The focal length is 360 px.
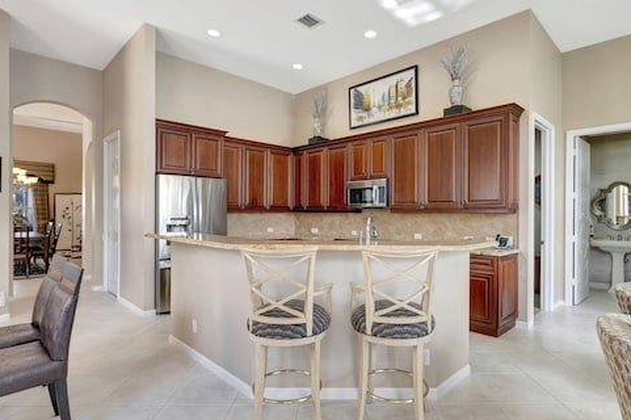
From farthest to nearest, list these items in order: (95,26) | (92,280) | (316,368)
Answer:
(92,280)
(95,26)
(316,368)

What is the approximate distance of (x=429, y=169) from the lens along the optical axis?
15.0 feet

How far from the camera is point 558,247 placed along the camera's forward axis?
4681mm

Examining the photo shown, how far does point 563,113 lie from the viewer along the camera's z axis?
4.84 meters

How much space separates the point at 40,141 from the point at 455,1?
10.4 m

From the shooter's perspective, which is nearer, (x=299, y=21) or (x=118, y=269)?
(x=299, y=21)

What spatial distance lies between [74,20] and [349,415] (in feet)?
17.3

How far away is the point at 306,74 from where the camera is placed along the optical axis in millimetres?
6154

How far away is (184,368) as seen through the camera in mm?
3035

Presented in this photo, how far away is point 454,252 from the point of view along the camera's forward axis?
8.43 ft

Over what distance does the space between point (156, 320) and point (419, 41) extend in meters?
4.86

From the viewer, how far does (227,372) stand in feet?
9.08

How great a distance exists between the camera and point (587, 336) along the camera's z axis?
3.52 metres

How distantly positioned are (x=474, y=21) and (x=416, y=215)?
2.49 m

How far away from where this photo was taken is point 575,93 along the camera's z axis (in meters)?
4.73

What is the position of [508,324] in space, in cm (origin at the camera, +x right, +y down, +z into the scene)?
(216, 128, 380)

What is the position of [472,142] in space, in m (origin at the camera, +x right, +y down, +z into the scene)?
(1.87, -0.79, 4.15)

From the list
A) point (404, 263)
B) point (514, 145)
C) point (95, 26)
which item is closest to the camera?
point (404, 263)

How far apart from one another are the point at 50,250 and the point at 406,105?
7777 millimetres

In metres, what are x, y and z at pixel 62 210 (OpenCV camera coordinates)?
(-6.66, 0.05, 10.13)

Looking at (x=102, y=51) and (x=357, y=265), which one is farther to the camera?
(x=102, y=51)

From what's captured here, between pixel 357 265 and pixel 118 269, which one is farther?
pixel 118 269

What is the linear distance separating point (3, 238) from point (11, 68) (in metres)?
2.57
